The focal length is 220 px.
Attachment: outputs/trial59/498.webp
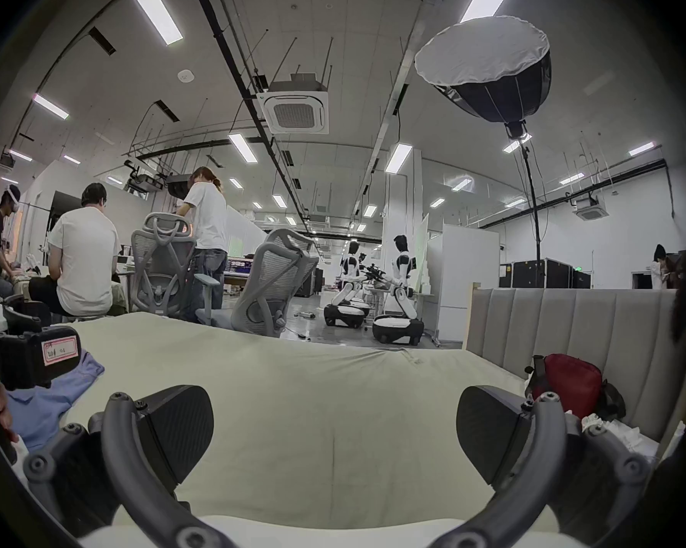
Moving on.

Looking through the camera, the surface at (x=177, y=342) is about 0.69 m away.
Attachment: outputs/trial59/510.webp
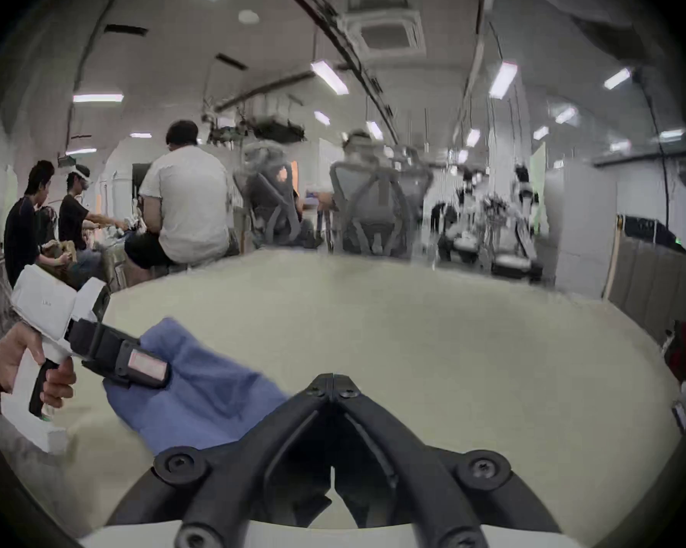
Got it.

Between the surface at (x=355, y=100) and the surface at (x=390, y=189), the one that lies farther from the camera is the surface at (x=355, y=100).
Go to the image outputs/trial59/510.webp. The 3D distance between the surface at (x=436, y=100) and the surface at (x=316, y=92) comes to 3.71 m.
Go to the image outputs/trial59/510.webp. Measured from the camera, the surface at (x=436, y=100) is 4.97 m away.
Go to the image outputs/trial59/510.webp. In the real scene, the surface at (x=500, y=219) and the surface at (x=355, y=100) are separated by 5.59 m, point to point.
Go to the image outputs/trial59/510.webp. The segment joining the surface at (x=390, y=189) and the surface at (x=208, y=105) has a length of 7.18 m.
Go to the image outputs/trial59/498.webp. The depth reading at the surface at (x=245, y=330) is 1.15 m.
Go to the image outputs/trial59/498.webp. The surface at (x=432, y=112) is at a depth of 4.04 m.
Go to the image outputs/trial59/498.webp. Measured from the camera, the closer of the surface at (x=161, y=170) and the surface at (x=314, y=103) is the surface at (x=314, y=103).
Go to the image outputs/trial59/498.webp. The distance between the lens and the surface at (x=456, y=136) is 4.67 m.
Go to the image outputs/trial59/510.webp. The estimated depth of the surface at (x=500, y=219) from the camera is 2.68 m.
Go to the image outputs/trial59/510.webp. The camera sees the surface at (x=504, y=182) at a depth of 4.15 m.
